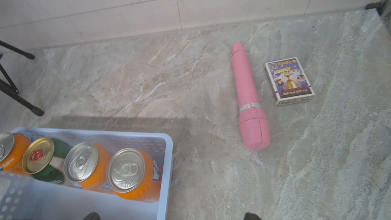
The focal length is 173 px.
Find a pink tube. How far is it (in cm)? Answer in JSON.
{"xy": [249, 97], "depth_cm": 31.1}
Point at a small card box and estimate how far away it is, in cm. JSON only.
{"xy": [288, 80], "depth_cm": 33.1}
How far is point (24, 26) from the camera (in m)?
0.539
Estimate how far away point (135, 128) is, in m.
0.390
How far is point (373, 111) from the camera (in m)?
0.293
